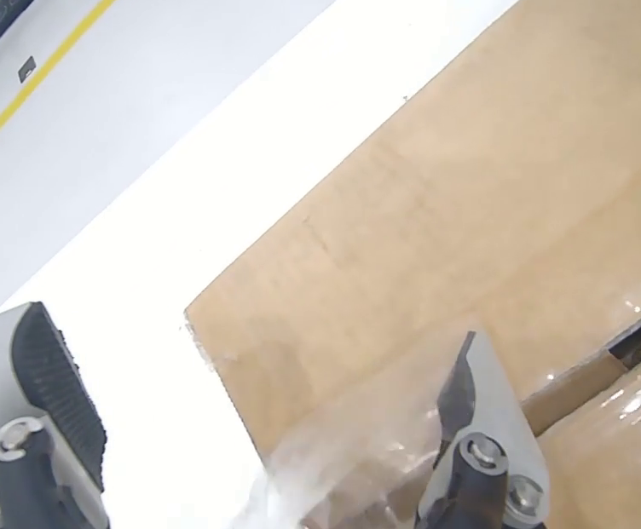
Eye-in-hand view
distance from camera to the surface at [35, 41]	187.3 cm
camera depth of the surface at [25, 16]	199.1 cm
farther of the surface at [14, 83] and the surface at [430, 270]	the surface at [14, 83]
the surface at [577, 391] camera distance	13.0 cm
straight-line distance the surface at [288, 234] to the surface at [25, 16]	267.7 cm
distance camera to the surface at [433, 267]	15.7 cm
